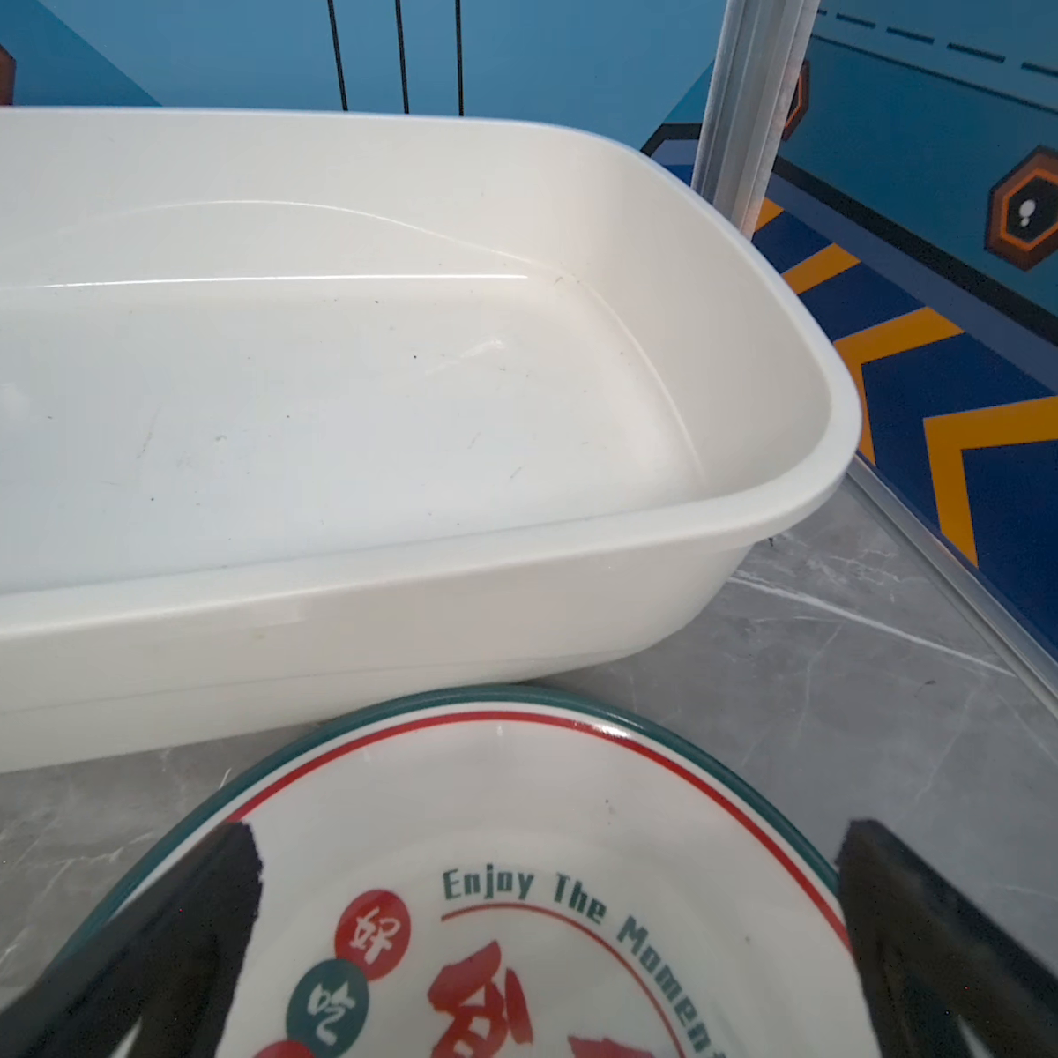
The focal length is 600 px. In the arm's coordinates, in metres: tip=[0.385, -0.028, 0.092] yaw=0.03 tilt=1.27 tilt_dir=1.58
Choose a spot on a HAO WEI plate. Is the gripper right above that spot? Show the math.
HAO WEI plate: at (533, 883)
Where the gripper would land: (523, 970)
Gap right in the image: about 0.003 m
Gap up in the image: about 0.018 m
Image right, in the arm's axes = (cos(yaw), sin(yaw)) = (cos(0.03), sin(0.03)) = (1.000, 0.030)
Image up, in the arm's axes = (-sin(yaw), cos(yaw)) = (-0.030, 1.000)
Move = gap right * image right + gap up * image up = 0.003 * (1.000, 0.030) + 0.018 * (-0.030, 1.000) = (0.002, 0.018) m
Target = tip + move = (0.385, -0.028) + (0.002, 0.018) = (0.387, -0.010) m
Length of the move = sqrt(0.002^2 + 0.018^2) = 0.018 m
Lined up (within 0.02 m)? 0.018 < 0.02, so yes
